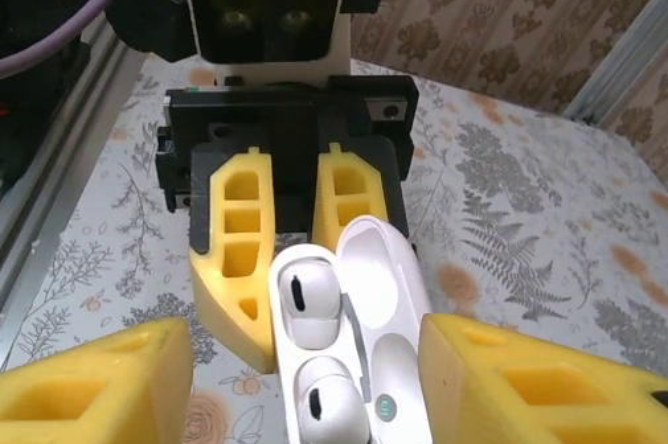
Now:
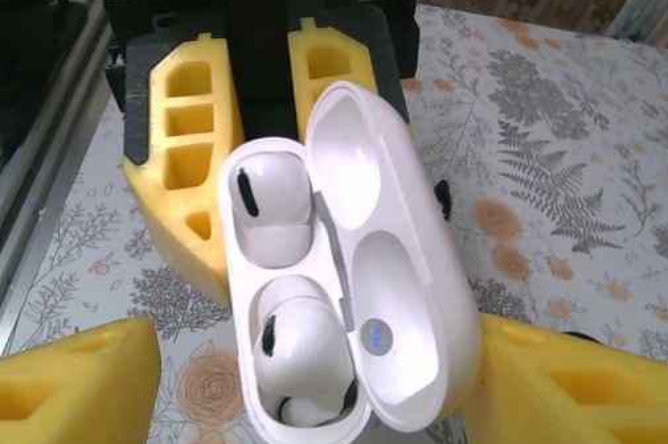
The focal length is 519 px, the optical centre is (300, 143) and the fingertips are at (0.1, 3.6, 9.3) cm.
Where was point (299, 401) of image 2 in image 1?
out of view
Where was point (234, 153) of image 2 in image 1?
[281, 256]
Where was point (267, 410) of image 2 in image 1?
out of view
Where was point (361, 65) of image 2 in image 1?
[374, 185]
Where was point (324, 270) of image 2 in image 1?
[348, 354]
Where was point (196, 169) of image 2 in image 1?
[245, 261]
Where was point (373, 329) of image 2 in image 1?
[384, 402]
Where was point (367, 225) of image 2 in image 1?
[385, 327]
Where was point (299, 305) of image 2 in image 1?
[333, 381]
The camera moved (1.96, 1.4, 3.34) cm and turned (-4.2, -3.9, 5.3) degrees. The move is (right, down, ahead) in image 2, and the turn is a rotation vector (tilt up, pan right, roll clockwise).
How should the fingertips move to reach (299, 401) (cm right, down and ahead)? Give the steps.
In image 1: out of view, so can't triangulate
Depth ≈ 8.2 cm
Right of the camera = (x - centre x) · depth / focal length = (299 - 300) · 8.2 / 519 = 0.0 cm
Down from the camera = (y - centre y) · depth / focal length = (401 - 143) · 8.2 / 519 = 4.1 cm
Offset = (right, down, depth) - fingertips = (0.0, 4.1, 8.2) - (0.1, 3.6, 9.3) = (-0.1, 0.5, -1.1) cm
Between the fingers? yes
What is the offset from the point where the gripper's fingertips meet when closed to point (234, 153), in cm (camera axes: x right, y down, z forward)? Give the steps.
In image 1: (281, 256)
Lens distortion: small
With the camera's turn undone = (281, 256) rotated by (4.2, 3.9, -5.3) degrees = (325, 216)
Parallax in x = 325 - 234 = 91 px
Pixels from centre = 325 - 300 = 25 px
Depth = (focal length · move right - pixels from centre · move ahead) / parallax = (519 · 1.96 - 25 · 3.34) / 91 = (1017.24 - 83.5) / 91 = 933.74 / 91 = 10.3 cm
Right of the camera = (x - centre x) · depth / focal length = (234 - 300) · 10.3 / 519 = -1.3 cm
Down from the camera = (y - centre y) · depth / focal length = (153 - 143) · 10.3 / 519 = 0.2 cm
Offset = (right, down, depth) - fingertips = (-1.3, 0.2, 10.3) - (0.1, 3.6, 9.3) = (-1.4, -3.4, 1.0) cm
Between the fingers? no
